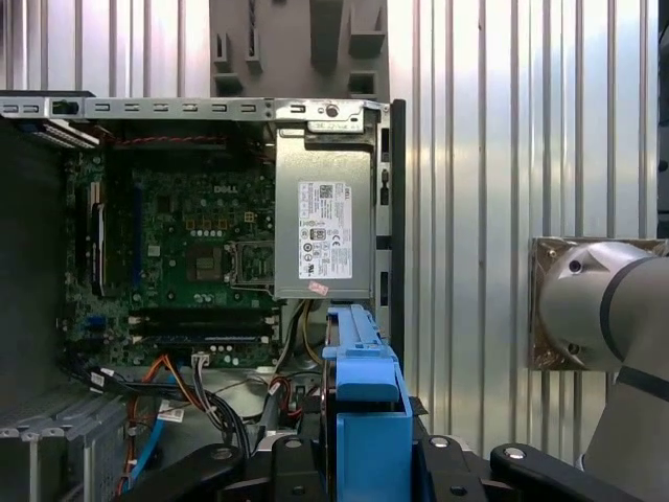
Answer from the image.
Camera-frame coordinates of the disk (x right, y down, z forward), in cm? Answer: (0.8, 3.8, 12.0)
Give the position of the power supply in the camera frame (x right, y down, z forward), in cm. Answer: (-0.8, -2.6, 33.2)
